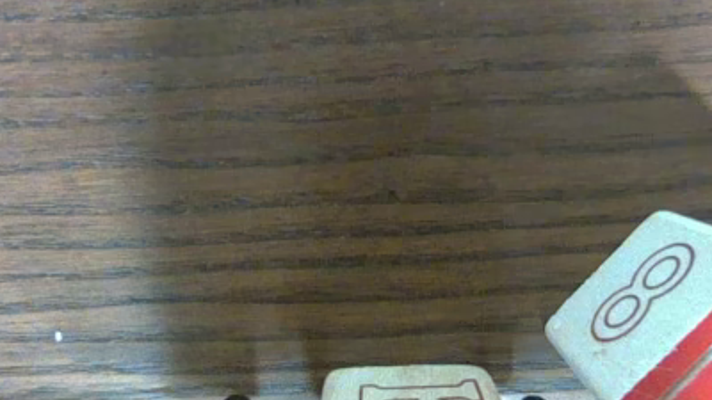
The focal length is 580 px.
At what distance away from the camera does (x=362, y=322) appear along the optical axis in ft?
0.34

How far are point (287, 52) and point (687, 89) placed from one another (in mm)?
67

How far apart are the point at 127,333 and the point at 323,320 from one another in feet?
0.12

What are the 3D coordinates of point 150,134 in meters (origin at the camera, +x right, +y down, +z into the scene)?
(-0.034, -0.011, 0.098)

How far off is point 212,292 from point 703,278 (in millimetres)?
77

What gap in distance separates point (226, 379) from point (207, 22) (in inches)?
2.44

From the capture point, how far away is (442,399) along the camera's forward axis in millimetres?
87

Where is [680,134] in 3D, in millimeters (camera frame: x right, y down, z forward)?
(56, -11, 97)

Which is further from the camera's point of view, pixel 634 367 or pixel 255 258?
pixel 255 258

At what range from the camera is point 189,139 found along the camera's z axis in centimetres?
9.8

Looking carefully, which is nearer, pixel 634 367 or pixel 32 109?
pixel 634 367

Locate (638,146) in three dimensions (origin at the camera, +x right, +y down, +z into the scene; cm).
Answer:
(4.8, -0.9, 9.7)

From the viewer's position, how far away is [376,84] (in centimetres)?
9.7

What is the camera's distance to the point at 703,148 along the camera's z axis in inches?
3.82

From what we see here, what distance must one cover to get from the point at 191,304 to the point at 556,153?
6.9 cm

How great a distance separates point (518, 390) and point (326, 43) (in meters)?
0.07

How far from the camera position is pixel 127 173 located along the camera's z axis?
0.326 feet

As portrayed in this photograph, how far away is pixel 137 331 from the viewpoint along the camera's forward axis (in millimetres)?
103

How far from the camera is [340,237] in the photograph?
0.329 ft

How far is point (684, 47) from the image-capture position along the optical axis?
95 millimetres

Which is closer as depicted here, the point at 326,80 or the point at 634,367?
the point at 634,367
